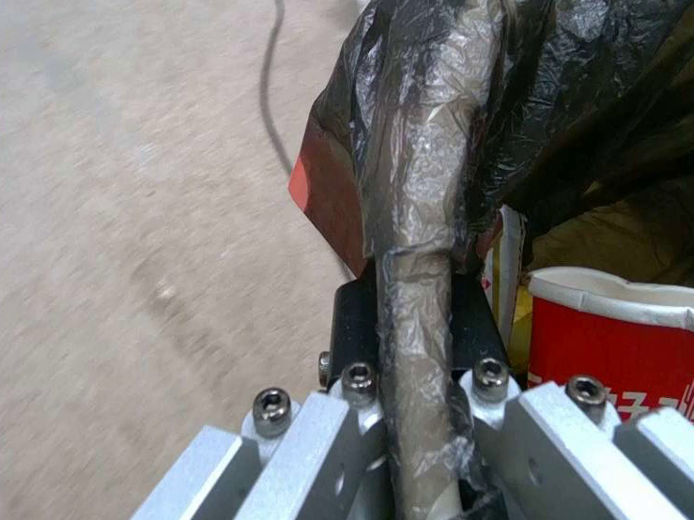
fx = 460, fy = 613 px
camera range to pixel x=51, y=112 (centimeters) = 88.5
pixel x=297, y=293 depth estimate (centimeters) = 63.6
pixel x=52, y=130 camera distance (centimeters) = 85.5
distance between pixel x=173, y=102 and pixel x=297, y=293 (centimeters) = 43.6
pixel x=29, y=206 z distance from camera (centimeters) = 76.5
